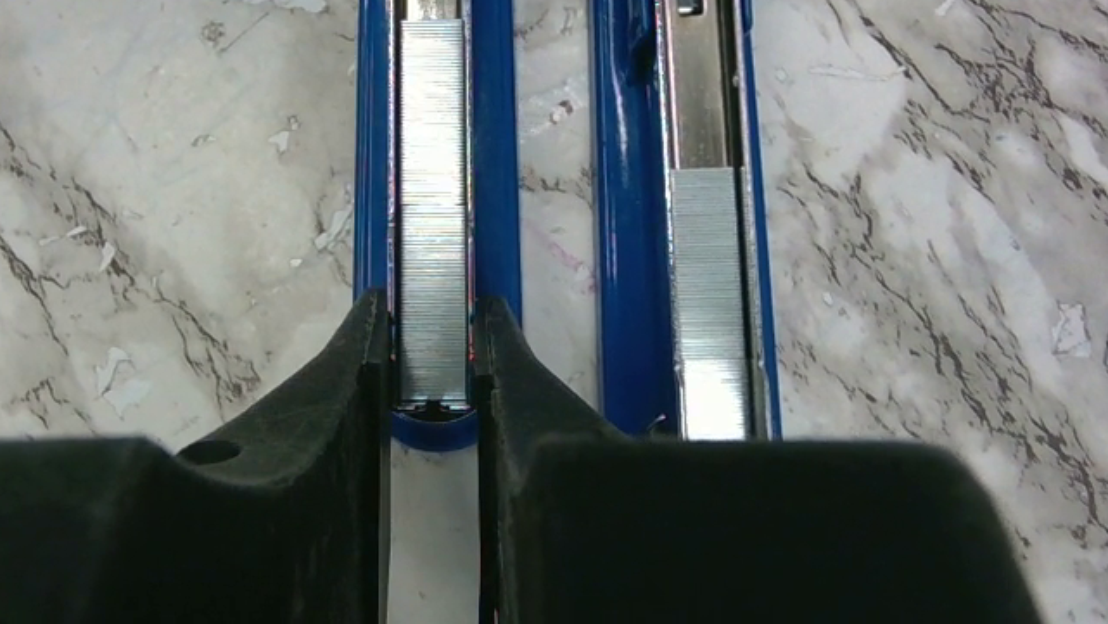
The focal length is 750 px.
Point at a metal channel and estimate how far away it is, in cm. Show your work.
Location: (431, 70)
Edge pixels: (396, 101), (467, 101)
Apparent span = 467 − 396 = 71 px
True span ≈ 1.3 cm
Distance = focal length × true span ÷ apparent span = 750 × 1.3 ÷ 71 = 13.7 cm
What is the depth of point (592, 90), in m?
0.167
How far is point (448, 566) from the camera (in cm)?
16.3
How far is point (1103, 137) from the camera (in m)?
0.157
